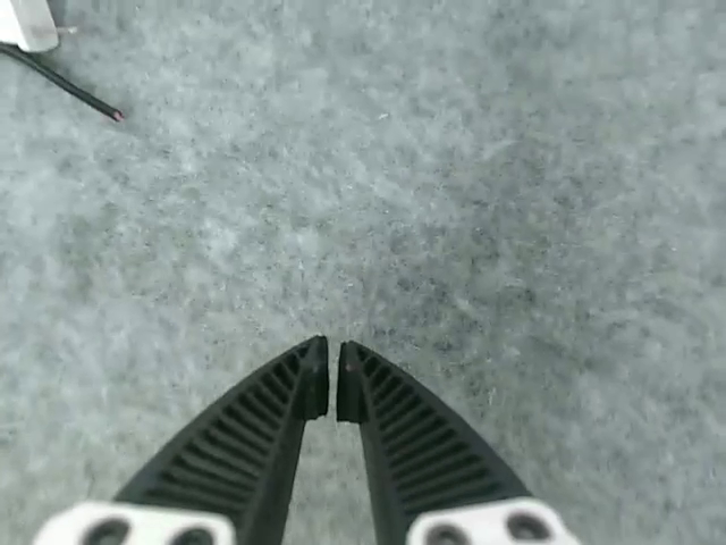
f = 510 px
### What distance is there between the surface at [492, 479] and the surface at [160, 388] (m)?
0.118 m

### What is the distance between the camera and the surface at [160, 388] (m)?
0.164 m

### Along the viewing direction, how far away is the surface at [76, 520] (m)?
0.071 m

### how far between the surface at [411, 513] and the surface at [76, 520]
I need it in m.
0.048 m

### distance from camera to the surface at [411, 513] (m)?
0.080 m

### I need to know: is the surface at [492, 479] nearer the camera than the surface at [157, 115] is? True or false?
true

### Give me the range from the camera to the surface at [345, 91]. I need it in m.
0.177 m

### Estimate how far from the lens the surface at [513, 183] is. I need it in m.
0.178 m

